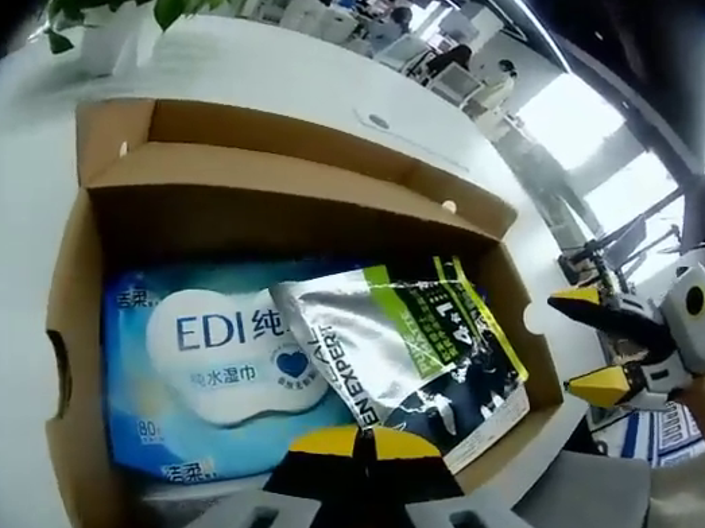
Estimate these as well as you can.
Looking at the point at <453, 77> and the brown cardboard shoe box at <286, 186>, the camera sits closer to the brown cardboard shoe box at <286, 186>.
Of the pair the point at <140, 216> and the point at <511, 435>, the one farther out is the point at <511, 435>.
The z-distance from the camera to the point at <444, 326> is 16.2 cm.
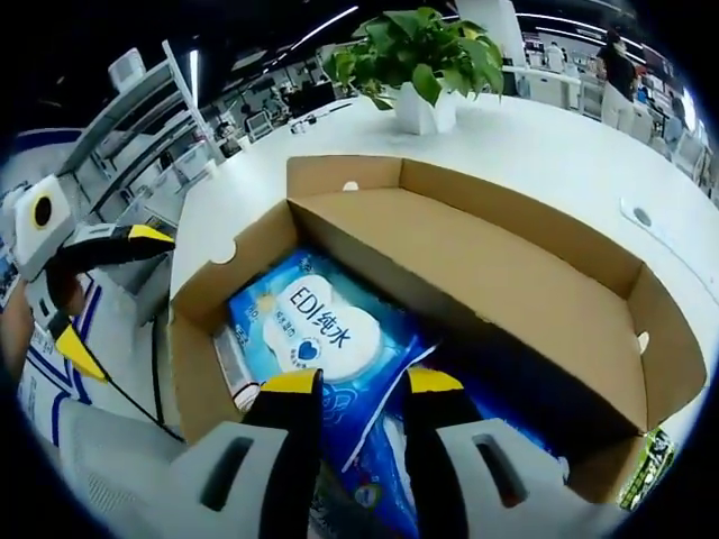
Looking at the pack at <321, 338> and the point at <208, 111>, the camera sits closer to the pack at <321, 338>.
Of the pair the table at <539, 146> and the point at <227, 384>, the one farther out is the table at <539, 146>.
The z-distance from the camera to the point at <325, 143> is 60.6 cm.
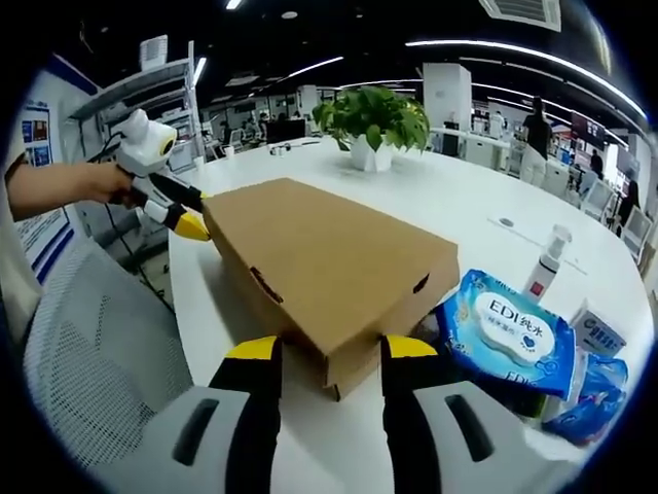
Looking at the point at <182, 85> and the point at <316, 249>, the camera sits closer to the point at <316, 249>.
Of the pair the point at <419, 359> and the point at <251, 326>, the one farther out is the point at <251, 326>.
The z-distance from the camera to the point at <297, 111> is 550.0 cm.
